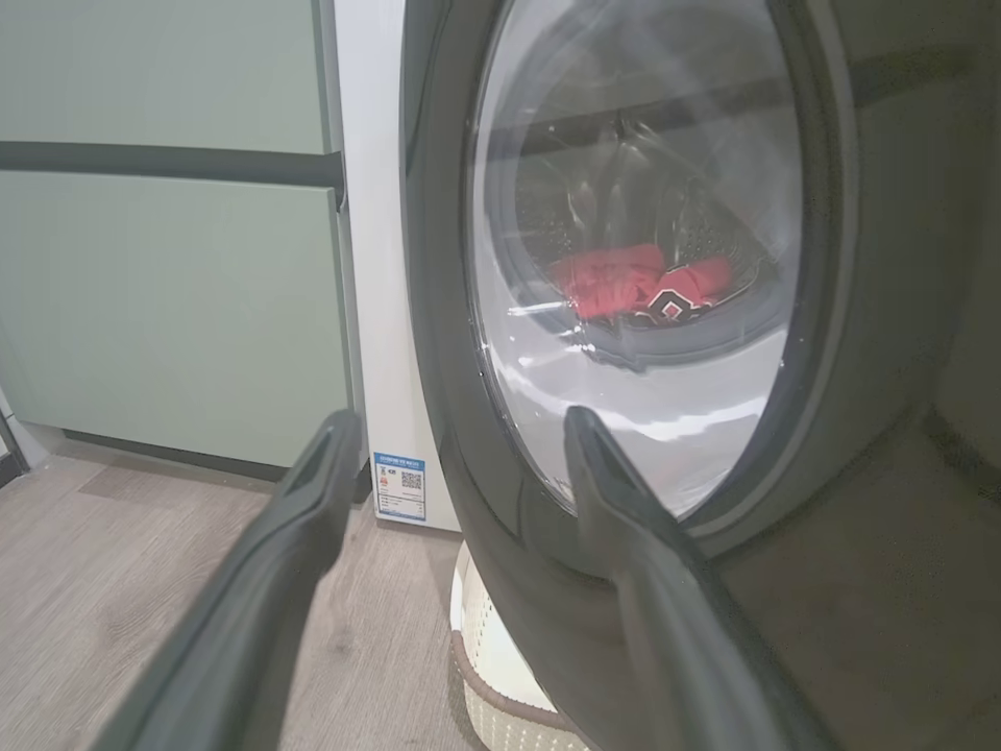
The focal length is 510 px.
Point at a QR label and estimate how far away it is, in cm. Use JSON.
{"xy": [399, 487], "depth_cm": 70.2}
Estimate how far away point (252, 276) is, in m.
0.586
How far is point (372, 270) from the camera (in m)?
0.538
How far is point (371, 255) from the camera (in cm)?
52.9
